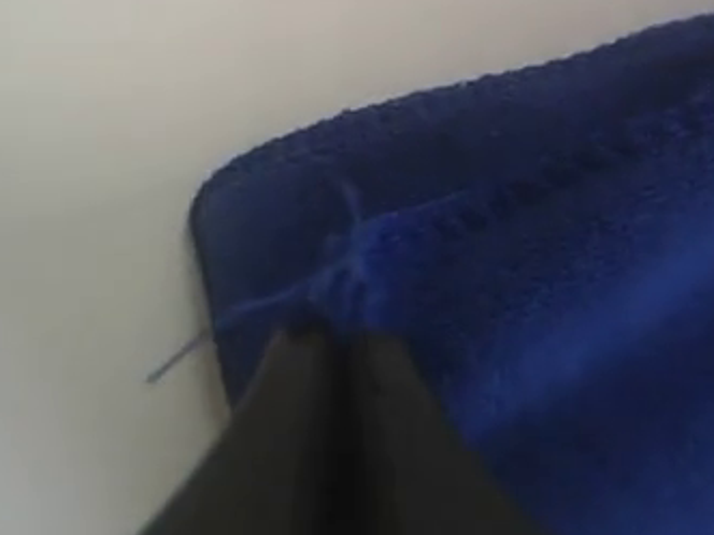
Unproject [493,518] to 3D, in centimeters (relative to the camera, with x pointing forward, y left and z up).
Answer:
(8.3, -1.0, -1.9)

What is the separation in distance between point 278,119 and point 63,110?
1.60 inches

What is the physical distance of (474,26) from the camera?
20.4 cm

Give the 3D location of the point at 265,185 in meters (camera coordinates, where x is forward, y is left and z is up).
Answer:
(0.194, 0.017, 0.015)

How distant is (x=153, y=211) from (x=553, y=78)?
0.264 feet

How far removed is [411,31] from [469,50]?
0.012 metres

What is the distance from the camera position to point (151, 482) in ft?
0.610

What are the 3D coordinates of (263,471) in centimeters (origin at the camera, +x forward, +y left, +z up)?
(8.8, 0.8, -1.6)

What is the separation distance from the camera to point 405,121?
0.200 m

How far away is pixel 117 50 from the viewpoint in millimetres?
200

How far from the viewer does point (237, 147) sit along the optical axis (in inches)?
7.78

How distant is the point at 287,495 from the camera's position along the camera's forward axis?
0.085 metres

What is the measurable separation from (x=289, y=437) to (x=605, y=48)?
0.137 meters

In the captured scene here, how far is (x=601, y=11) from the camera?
206mm

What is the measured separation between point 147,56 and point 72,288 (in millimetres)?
46

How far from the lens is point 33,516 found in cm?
18.4

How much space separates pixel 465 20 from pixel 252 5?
0.042 m

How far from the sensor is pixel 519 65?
0.668ft
